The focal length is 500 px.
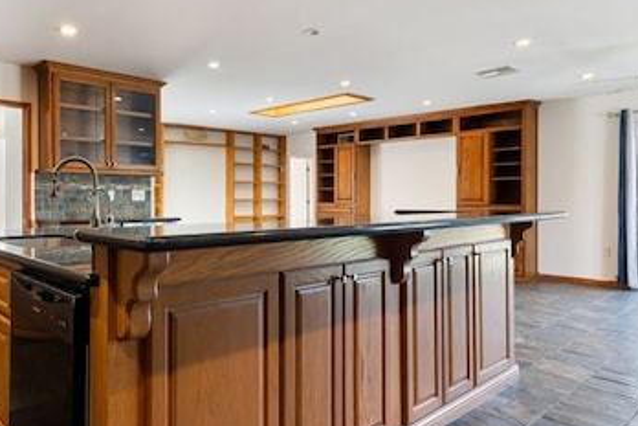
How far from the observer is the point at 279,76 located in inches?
216

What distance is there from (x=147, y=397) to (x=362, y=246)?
3.43ft

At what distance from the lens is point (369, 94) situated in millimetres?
6631

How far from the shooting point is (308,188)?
1041 centimetres

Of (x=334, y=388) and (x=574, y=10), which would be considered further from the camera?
(x=574, y=10)

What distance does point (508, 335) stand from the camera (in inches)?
128

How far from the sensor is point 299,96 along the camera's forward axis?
6649 mm

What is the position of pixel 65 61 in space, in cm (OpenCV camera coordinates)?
(-242, -144, 445)

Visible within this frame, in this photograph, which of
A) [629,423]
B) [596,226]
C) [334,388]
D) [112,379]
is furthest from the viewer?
[596,226]

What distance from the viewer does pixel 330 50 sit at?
15.1ft

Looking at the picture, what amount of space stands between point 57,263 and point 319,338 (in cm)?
97

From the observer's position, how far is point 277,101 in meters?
6.96

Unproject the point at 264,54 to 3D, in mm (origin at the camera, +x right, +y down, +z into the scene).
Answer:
(-530, -1455, 4619)

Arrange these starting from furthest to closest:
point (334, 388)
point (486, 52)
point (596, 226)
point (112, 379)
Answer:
point (596, 226) → point (486, 52) → point (334, 388) → point (112, 379)

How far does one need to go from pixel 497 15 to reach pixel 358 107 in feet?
12.0

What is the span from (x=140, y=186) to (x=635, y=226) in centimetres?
611

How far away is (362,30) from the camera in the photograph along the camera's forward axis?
4.09 m

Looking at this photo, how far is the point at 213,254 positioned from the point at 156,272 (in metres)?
0.25

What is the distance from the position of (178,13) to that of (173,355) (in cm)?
281

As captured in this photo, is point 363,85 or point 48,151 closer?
point 48,151

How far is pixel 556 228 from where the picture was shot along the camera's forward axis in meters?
7.54

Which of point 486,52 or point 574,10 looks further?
point 486,52

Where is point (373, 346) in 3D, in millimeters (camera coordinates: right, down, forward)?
(207, 558, 2154)
